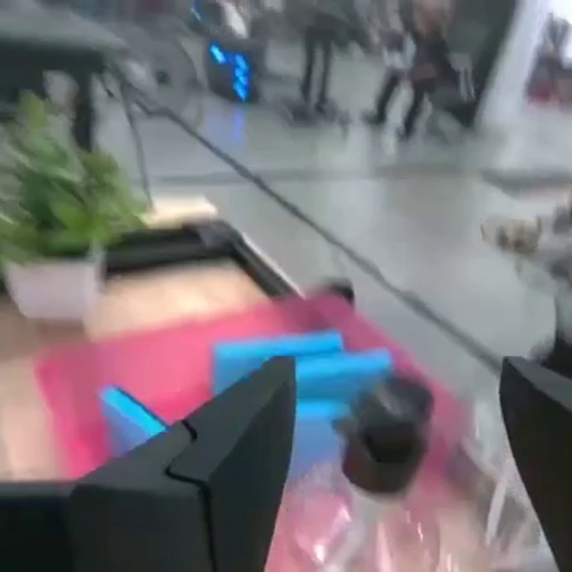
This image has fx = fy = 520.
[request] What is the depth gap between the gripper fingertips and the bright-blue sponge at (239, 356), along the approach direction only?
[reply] 0.251 metres
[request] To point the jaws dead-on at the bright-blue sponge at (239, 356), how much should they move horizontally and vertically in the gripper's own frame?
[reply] Left by 0.094 metres, then down by 0.130 metres
